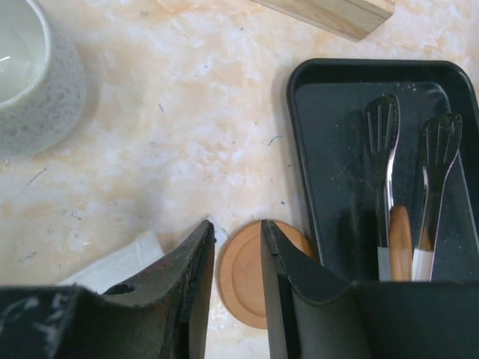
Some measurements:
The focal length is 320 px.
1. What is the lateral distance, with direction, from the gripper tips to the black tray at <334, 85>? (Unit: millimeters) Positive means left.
-93
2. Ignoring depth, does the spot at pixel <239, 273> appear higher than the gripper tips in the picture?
no
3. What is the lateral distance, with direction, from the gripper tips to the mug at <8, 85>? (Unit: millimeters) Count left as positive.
+165
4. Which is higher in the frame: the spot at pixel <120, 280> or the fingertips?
the fingertips
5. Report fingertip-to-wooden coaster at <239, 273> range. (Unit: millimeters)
129
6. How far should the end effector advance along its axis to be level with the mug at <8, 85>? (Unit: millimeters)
118
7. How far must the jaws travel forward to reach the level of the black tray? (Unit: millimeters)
207
